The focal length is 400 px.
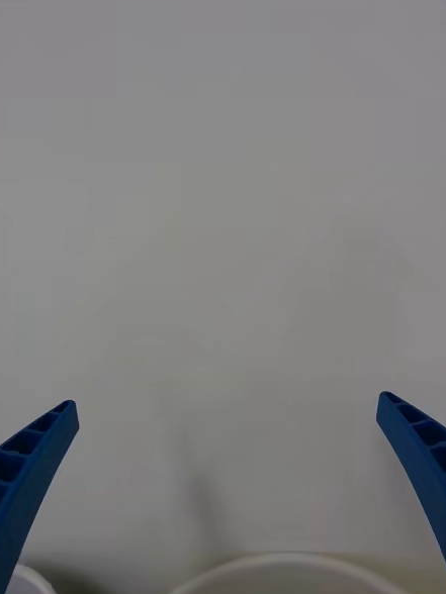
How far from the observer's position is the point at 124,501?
0.263m

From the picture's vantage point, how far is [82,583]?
0.294 meters

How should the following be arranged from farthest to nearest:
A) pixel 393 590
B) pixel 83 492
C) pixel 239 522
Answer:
pixel 83 492
pixel 239 522
pixel 393 590

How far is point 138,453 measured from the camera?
24.6 cm

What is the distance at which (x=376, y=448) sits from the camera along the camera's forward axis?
0.207 m

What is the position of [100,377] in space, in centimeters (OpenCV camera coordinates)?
(-7.3, 4.8, 24.0)

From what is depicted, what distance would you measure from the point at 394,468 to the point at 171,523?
0.480 feet

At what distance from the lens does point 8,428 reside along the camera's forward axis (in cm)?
26.6

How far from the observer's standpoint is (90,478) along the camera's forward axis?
0.263 m

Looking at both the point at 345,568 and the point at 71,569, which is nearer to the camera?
the point at 345,568

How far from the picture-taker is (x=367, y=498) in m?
0.214

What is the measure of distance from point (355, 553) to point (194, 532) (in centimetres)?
9.9

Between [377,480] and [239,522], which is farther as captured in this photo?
[239,522]

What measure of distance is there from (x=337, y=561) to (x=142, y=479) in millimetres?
126

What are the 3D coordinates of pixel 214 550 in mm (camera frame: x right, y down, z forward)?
(-5, 164, 256)

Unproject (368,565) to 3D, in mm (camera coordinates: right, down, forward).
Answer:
(85, 157, 230)

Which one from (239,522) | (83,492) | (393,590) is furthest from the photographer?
(83,492)

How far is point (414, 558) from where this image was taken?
220mm

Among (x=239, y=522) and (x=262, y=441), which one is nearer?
(x=262, y=441)

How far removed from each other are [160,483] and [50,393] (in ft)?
0.293

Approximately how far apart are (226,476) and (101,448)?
0.081 m

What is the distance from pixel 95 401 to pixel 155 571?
0.133m

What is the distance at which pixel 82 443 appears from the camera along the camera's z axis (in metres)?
0.255
